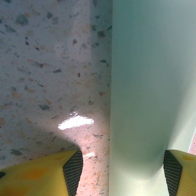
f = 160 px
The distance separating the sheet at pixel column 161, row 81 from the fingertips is 49 mm.
